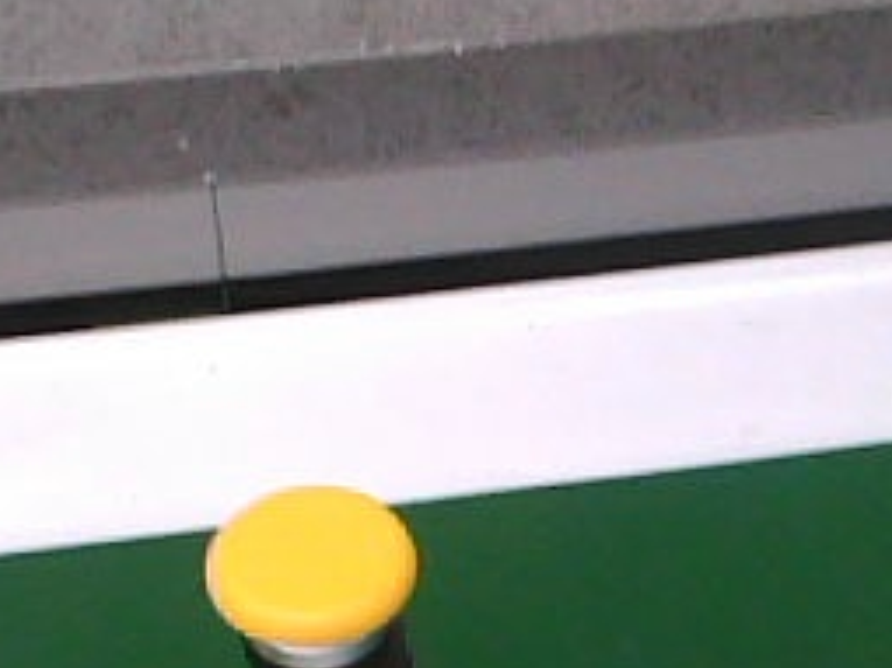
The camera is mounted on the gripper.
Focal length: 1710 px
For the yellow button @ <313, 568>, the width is 4 centimeters.
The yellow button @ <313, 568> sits 32 centimeters from the camera.
